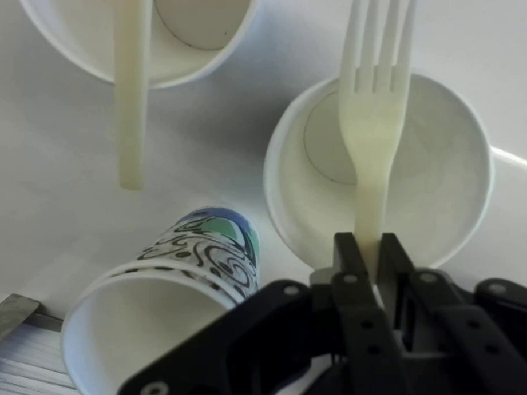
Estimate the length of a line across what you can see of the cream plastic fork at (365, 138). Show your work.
Real size ≈ 2.0 cm
Edge pixels: (343, 136), (399, 142)
Size in the image = √((399 − 343)² + (142 − 136)²) = 56 px
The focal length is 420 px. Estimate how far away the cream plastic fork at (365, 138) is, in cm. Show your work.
Distance from the camera = focal length × real size / size in the image = 420 × 2.0 / 56 = 15.0 cm
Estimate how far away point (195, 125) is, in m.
0.272
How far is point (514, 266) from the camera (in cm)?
29.5
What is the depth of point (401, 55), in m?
0.139
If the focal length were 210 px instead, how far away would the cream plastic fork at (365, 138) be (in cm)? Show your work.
Distance from the camera = focal length × real size / size in the image = 210 × 2.0 / 56 = 7.5 cm
